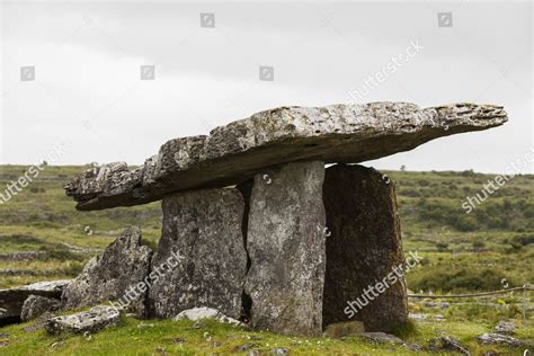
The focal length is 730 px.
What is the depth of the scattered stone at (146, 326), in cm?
1591.4
